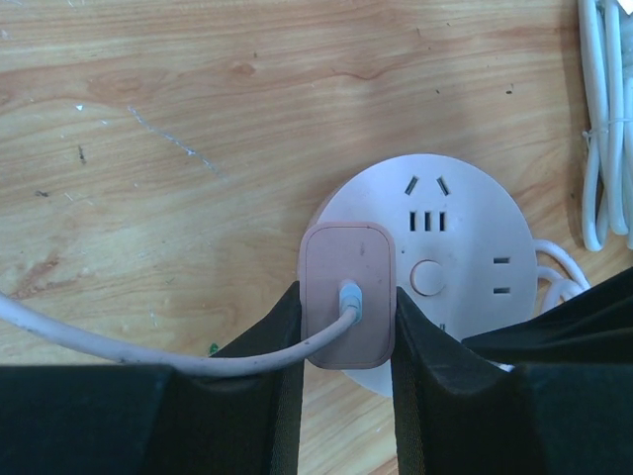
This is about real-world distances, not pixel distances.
Question: How much is the distance from the spot at x=461, y=240 to the spot at x=153, y=430?
Answer: 5.9 in

Question: how far apart the spot at x=82, y=425 and the spot at x=305, y=387
Answer: 3.1 in

Question: How far away does the spot at x=153, y=430 sit from the point where this was shot?
Answer: 1.5 in

Question: Please compute the straight-line distance between the spot at x=398, y=158 and the spot at x=350, y=357.
Answer: 3.3 in

Question: What's the depth of the spot at x=350, y=357 in this frame?
Answer: 4.6 in

Question: From this vantage point, how far off is the spot at x=147, y=330?
Answer: 6.6 in

Question: Find the depth of the spot at x=82, y=425.
Answer: 1.3 in

Question: camera to the spot at x=305, y=387 longer than camera to the spot at x=461, y=240?
Answer: nope

